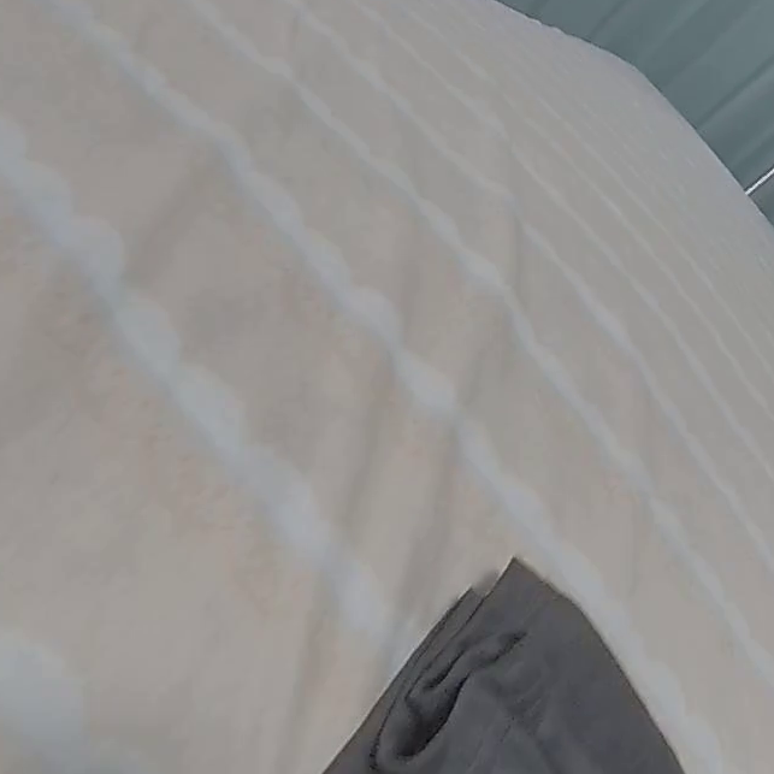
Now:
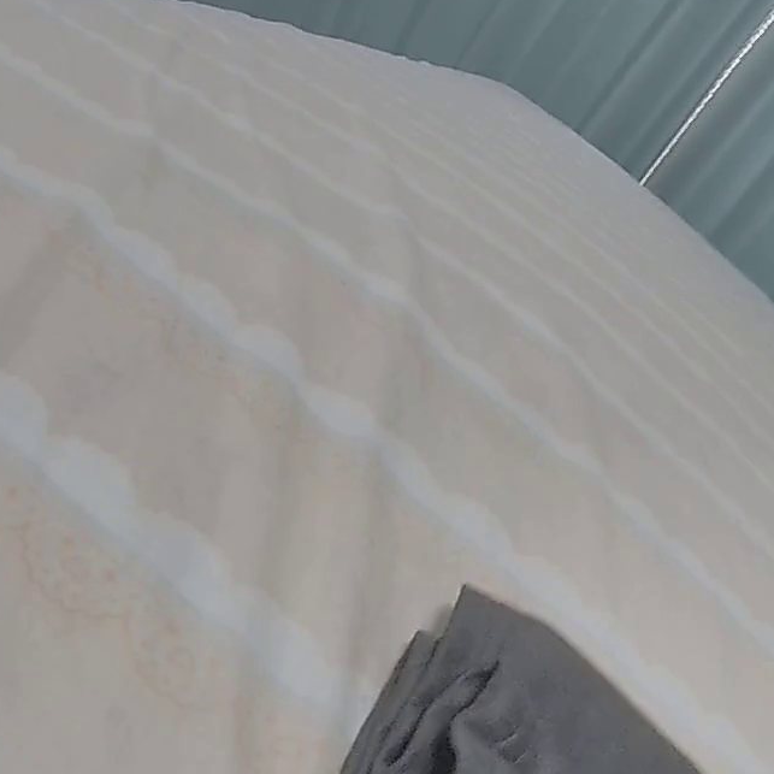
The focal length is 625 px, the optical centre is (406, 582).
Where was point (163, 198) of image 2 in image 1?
[298, 146]
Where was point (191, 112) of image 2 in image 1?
[331, 59]
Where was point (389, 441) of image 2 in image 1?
[466, 416]
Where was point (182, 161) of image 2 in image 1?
[318, 111]
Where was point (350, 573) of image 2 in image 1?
[414, 528]
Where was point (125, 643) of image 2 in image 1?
[225, 552]
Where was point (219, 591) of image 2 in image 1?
[306, 523]
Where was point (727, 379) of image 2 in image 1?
out of view
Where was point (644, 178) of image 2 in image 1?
[751, 188]
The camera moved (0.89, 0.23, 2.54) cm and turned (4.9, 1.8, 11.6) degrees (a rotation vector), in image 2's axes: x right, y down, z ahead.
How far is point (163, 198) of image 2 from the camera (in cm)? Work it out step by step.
In image 1: (298, 146)
Lens distortion: too large to triangulate
Estimated depth: about 20.5 cm
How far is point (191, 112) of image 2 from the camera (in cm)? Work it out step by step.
In image 1: (331, 59)
Lens distortion: too large to triangulate
Estimated depth: about 26.5 cm
